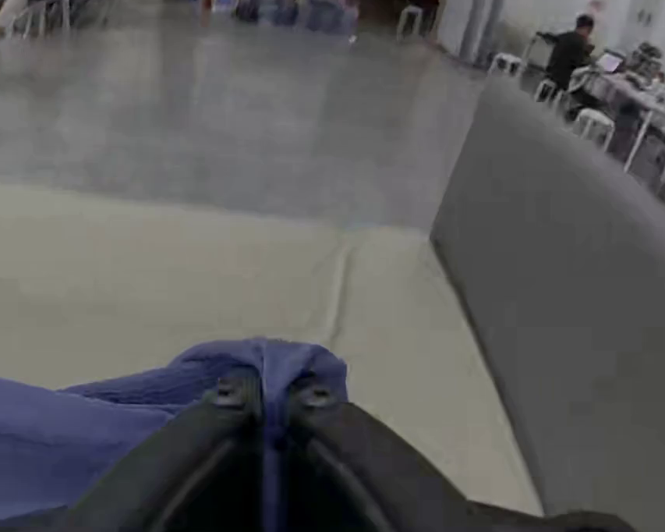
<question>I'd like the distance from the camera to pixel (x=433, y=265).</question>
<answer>1.23 m</answer>
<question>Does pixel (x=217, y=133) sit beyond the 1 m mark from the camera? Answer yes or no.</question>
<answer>Yes</answer>
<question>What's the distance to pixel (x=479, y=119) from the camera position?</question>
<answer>1.04 m</answer>
